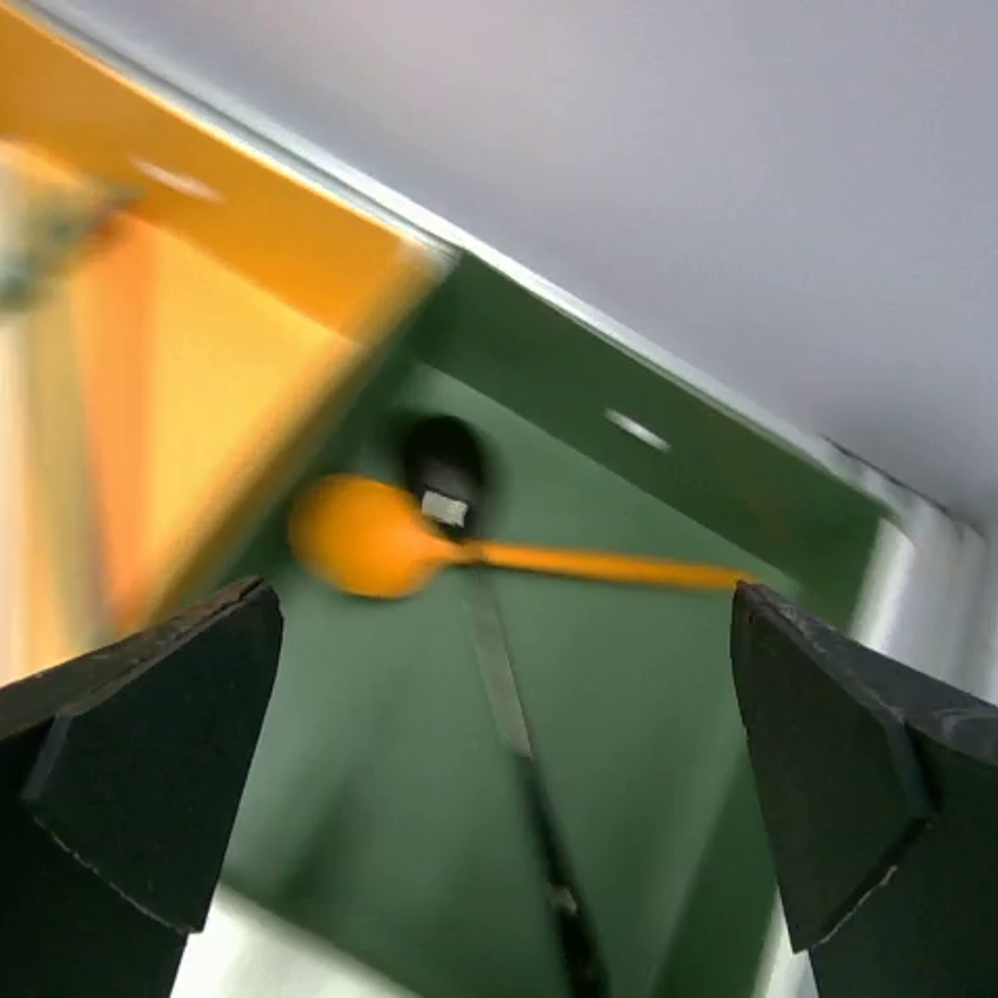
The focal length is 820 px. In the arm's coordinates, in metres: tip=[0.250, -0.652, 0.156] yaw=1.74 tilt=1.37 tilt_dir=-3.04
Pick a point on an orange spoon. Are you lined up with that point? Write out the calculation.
Orange spoon: pixel (360, 531)
Spot straight below the gripper: (385, 743)
Error right in the image ≈ -0.016 m
Error up in the image ≈ 0.068 m
Image right, in the arm's axes = (cos(yaw), sin(yaw)) = (cos(1.74), sin(1.74)) = (-0.168, 0.986)
Image up, in the arm's axes = (-sin(yaw), cos(yaw)) = (-0.986, -0.168)
Move = error right × image right + error up × image up = -0.016 × (-0.168, 0.986) + 0.068 × (-0.986, -0.168) = (-0.064, -0.027) m
Goal = tip + move = (0.250, -0.652) + (-0.064, -0.027) = (0.186, -0.679) m
Length of the move = √((-0.064)² + (-0.027)²) = 0.069 m
Lined up (within 0.02 m)? 0.069 ≥ 0.02, so no
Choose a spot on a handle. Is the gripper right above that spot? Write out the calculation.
Handle: pixel (603, 566)
Spot straight below the gripper: (385, 743)
Error right in the image ≈ 0.074 m
Error up in the image ≈ 0.067 m
Image right, in the arm's axes = (cos(yaw), sin(yaw)) = (cos(1.74), sin(1.74)) = (-0.168, 0.986)
Image up, in the arm's axes = (-sin(yaw), cos(yaw)) = (-0.986, -0.168)
Move = error right × image right + error up × image up = 0.074 × (-0.168, 0.986) + 0.067 × (-0.986, -0.168) = (-0.078, 0.062) m
Goal = tip + move = (0.250, -0.652) + (-0.078, 0.062) = (0.172, -0.590) m
Length of the move = √((-0.078)² + 0.062²) = 0.100 m
Lined up (within 0.02 m)? 0.100 ≥ 0.02, so no
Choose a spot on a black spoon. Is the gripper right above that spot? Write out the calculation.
Black spoon: pixel (448, 468)
Spot straight below the gripper: (385, 743)
Error right in the image ≈ 0.013 m
Error up in the image ≈ 0.097 m
Image right, in the arm's axes = (cos(yaw), sin(yaw)) = (cos(1.74), sin(1.74)) = (-0.168, 0.986)
Image up, in the arm's axes = (-sin(yaw), cos(yaw)) = (-0.986, -0.168)
Move = error right × image right + error up × image up = 0.013 × (-0.168, 0.986) + 0.097 × (-0.986, -0.168) = (-0.098, -0.003) m
Goal = tip + move = (0.250, -0.652) + (-0.098, -0.003) = (0.152, -0.655) m
Length of the move = √((-0.098)² + (-0.003)²) = 0.098 m
Lined up (within 0.02 m)? 0.098 ≥ 0.02, so no
